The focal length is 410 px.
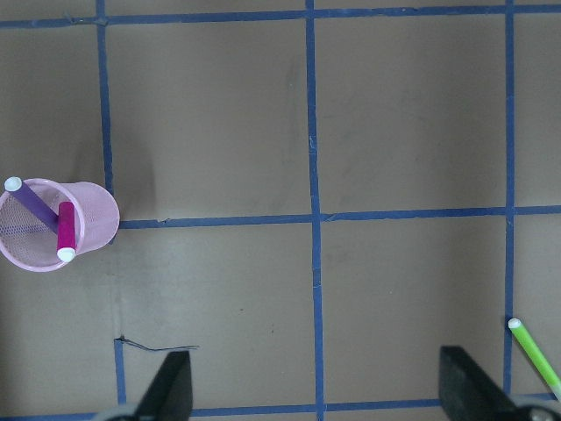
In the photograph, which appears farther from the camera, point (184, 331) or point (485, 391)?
point (184, 331)

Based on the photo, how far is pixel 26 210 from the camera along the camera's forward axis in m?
0.429

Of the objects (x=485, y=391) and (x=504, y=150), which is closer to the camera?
(x=485, y=391)

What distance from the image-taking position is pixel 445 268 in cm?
50.0

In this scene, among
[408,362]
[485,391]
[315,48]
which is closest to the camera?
[485,391]

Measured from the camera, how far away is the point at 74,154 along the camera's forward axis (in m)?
0.484

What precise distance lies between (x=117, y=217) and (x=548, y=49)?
54.8cm

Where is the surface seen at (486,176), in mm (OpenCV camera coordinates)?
(246, -41, 492)

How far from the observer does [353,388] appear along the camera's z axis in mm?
511

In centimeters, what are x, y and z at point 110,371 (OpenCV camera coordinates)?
(-21.4, 19.9, 50.5)

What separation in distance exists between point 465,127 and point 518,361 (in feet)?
0.987

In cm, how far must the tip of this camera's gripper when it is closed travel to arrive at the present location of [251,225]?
33.9

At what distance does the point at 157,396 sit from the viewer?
11.5 cm

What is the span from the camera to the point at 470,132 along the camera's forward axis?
0.488 m

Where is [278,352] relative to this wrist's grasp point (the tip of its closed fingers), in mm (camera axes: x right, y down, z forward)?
(-17, 118, 345)

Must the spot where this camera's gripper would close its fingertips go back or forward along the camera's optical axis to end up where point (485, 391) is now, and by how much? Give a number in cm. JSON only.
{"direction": "back", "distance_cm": 4.7}

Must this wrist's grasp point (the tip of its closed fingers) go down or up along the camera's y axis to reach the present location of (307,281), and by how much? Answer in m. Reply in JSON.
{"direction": "down", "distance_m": 0.030}

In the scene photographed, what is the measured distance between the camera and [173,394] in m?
0.123

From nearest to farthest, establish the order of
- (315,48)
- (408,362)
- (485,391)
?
1. (485,391)
2. (315,48)
3. (408,362)

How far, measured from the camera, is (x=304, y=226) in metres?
0.494

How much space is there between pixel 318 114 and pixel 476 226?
0.236 meters

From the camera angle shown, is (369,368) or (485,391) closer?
(485,391)

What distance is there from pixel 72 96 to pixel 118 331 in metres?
0.287

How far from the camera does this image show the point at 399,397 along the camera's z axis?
1.681 ft

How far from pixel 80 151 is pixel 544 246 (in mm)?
574

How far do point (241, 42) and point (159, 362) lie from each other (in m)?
0.399

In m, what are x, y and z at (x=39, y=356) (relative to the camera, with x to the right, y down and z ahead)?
(-0.301, 0.181, 0.502)
